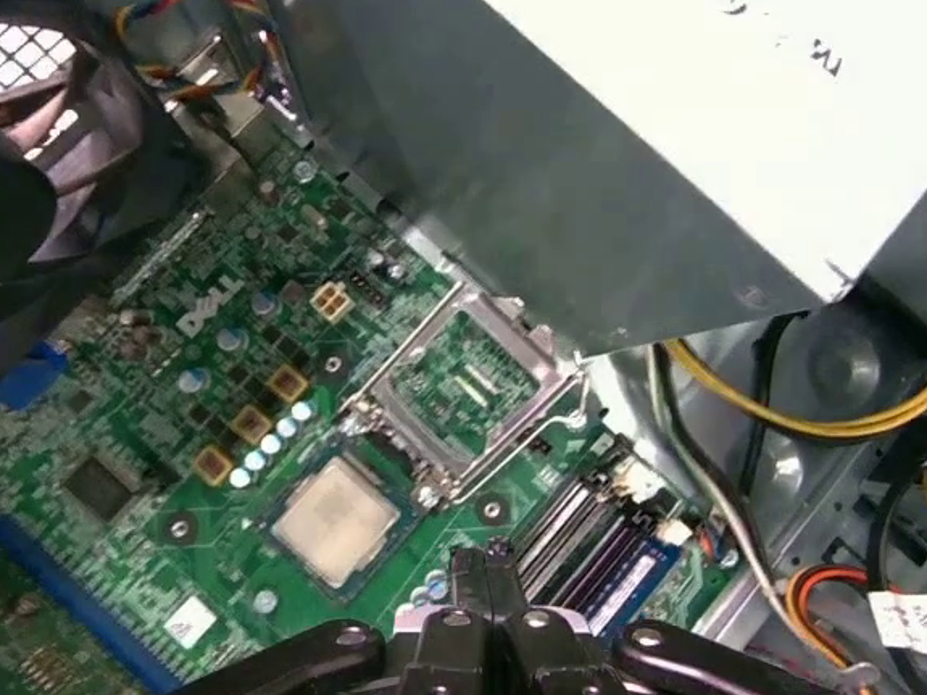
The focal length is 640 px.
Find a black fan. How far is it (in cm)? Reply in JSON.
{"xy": [26, 139], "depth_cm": 13.3}
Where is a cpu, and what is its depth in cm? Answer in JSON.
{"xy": [337, 515], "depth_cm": 21.1}
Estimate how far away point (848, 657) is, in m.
0.196
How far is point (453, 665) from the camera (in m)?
0.092
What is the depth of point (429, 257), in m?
0.238
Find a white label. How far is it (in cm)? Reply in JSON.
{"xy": [655, 124], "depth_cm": 9.1}
